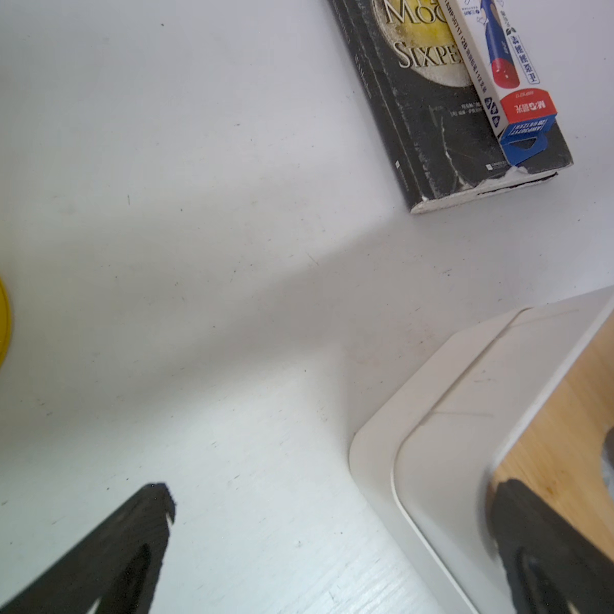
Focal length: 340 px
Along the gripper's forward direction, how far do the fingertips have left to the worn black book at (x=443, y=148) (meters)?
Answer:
Ignoring sideways offset, the worn black book at (x=443, y=148) is ahead of the fingertips along the gripper's pointing direction by 0.198 m.
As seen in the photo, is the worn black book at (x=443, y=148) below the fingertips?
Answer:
No.
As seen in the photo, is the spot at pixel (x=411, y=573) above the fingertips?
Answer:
No.
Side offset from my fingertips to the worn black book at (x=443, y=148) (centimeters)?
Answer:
The horizontal offset in the image from the tool tip to the worn black book at (x=443, y=148) is 7.7 cm to the right.
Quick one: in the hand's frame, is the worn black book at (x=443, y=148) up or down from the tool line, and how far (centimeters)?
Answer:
The TCP, moving up or down in gripper coordinates to center on the worn black book at (x=443, y=148), needs to go 7.0 cm up.
